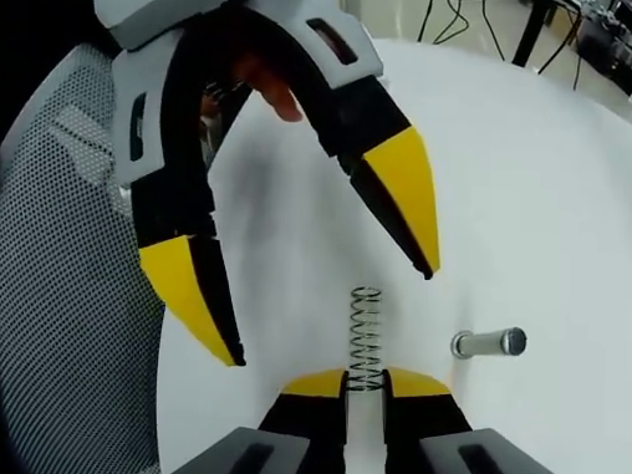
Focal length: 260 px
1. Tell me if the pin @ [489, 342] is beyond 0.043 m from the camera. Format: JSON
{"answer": true}
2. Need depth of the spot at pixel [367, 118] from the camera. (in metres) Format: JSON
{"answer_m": 0.07}
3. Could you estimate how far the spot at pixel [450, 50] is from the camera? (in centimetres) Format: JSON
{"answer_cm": 26}
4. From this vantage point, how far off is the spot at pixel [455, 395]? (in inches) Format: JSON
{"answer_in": 4}
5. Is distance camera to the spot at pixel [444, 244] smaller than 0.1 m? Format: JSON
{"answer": false}
